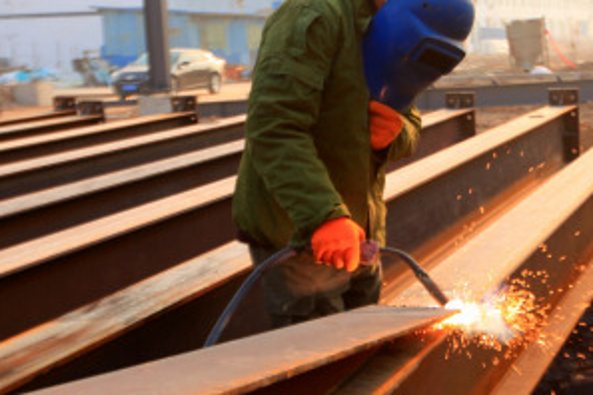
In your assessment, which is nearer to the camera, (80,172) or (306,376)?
(306,376)

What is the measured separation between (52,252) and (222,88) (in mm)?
27296

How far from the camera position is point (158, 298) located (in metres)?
3.06

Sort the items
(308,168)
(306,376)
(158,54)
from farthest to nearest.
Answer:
(158,54), (308,168), (306,376)

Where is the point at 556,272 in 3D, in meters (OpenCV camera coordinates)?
(1.02, 0.29, 3.68)

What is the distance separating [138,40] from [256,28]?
8.10 metres

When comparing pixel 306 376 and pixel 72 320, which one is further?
pixel 72 320

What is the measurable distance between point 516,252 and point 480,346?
557 millimetres

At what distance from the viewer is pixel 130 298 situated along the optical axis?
308cm

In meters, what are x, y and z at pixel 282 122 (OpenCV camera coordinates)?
(-0.03, -0.20, 2.66)

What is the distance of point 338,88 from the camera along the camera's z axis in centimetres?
281

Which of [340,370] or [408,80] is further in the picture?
[408,80]

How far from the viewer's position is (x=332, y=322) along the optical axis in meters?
2.29

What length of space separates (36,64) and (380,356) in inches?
1916

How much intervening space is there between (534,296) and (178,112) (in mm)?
4936

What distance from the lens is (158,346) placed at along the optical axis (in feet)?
9.82

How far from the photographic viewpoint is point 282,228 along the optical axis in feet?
9.52

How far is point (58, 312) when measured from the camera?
10.7 ft

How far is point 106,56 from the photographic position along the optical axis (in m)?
46.0

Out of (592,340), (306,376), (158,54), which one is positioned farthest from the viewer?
(158,54)

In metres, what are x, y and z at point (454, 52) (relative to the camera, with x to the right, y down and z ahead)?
(0.43, -0.39, 2.62)

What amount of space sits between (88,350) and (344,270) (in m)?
0.80

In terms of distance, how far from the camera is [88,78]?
40.9 meters
